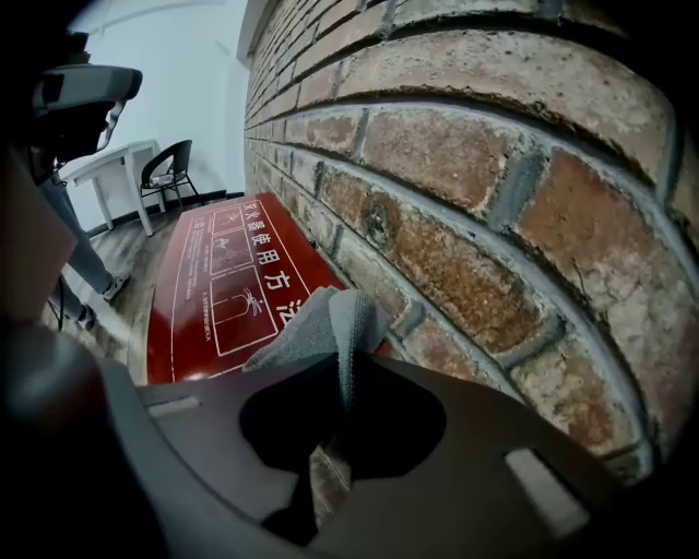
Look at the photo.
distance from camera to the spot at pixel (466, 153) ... 6.1 centimetres.
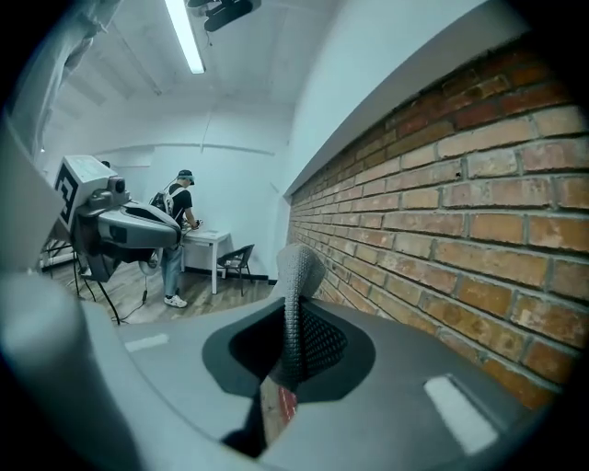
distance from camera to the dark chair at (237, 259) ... 181.5 centimetres.
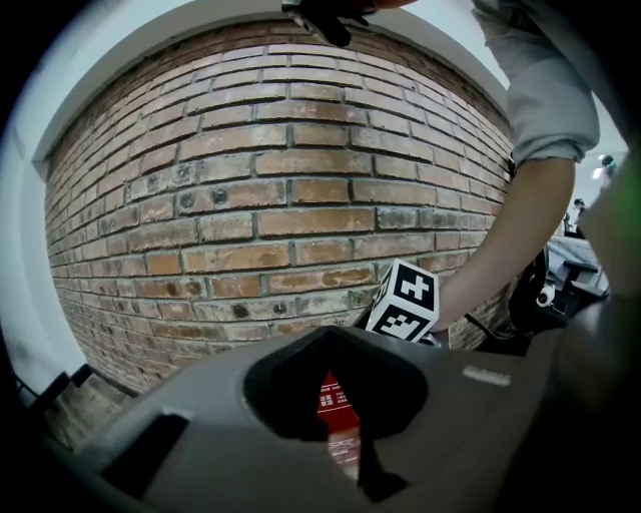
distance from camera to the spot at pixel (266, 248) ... 28.0 centimetres.
